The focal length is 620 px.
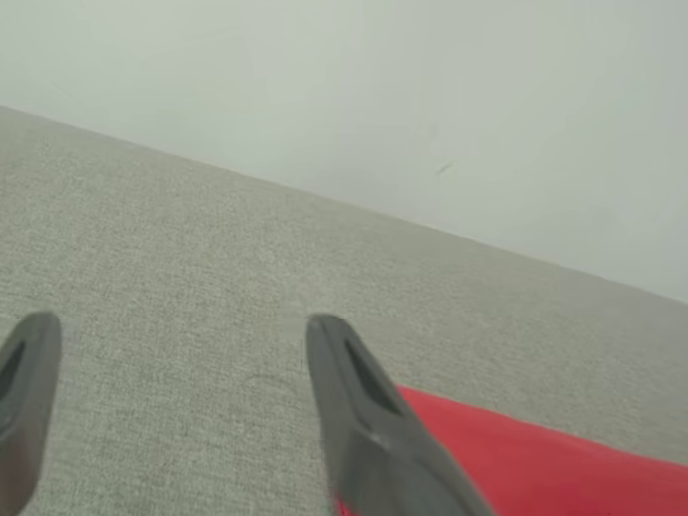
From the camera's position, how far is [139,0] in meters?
0.552

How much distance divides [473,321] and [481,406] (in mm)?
75

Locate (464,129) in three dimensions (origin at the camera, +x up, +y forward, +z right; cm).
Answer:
(12.4, 66.5, 11.2)

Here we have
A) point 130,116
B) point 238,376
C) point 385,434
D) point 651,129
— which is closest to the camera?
point 385,434

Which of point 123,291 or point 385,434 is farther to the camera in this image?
point 123,291

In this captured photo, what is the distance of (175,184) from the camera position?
15.08 inches

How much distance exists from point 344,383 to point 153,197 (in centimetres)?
28.9

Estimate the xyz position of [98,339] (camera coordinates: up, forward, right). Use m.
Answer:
(-0.032, 0.228, -0.096)

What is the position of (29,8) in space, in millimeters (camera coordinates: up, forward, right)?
(239, 534, -286)

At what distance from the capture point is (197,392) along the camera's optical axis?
0.747 feet

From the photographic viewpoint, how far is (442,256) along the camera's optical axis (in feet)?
1.417

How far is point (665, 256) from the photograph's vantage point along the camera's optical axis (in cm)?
76.9

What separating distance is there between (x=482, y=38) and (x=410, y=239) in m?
0.275

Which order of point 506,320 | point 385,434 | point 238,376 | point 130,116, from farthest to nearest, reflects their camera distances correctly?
point 130,116 > point 506,320 > point 238,376 > point 385,434

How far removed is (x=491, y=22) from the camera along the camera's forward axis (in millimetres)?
621

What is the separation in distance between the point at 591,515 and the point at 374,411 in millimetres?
228

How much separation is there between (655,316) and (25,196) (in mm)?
417

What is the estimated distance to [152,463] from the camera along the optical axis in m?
0.194

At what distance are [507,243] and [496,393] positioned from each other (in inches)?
17.53

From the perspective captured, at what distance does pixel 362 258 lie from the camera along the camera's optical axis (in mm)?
381

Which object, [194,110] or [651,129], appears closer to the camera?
[194,110]

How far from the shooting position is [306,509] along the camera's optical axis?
0.207 meters

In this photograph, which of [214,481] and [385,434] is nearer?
[385,434]
